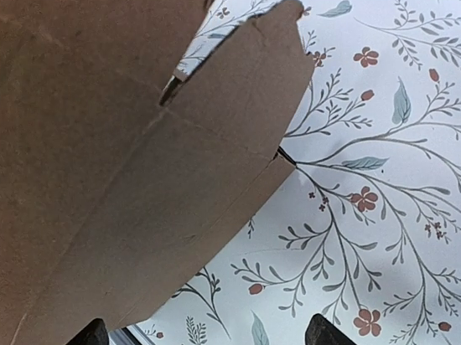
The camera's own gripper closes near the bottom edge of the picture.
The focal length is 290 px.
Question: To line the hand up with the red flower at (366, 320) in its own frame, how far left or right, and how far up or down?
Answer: It's 9 cm to the right and 4 cm down.

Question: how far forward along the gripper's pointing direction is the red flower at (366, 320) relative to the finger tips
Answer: Still 3 cm.

